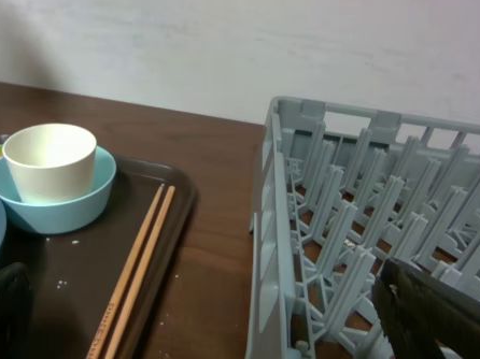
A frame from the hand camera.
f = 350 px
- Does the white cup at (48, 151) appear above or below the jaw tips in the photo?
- Above.
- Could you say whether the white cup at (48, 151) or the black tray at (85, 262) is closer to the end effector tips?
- The black tray.
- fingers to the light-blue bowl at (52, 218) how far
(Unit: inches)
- 10 inches.
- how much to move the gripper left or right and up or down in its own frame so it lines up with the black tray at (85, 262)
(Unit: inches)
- 4 inches left and 5 inches down.
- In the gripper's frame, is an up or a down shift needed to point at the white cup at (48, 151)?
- Down.
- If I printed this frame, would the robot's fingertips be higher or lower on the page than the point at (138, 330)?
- Higher.
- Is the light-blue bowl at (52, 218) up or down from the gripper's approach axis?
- Down.
